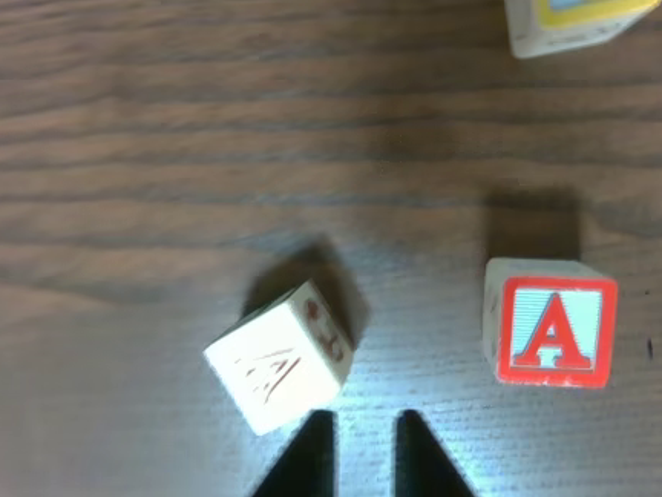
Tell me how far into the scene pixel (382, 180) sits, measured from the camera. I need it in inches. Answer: 6.3 in
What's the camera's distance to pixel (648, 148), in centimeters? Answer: 14.6 cm
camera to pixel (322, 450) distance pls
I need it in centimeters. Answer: 7.5 cm
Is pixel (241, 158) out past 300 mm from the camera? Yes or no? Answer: no
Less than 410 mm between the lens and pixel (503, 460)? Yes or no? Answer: yes
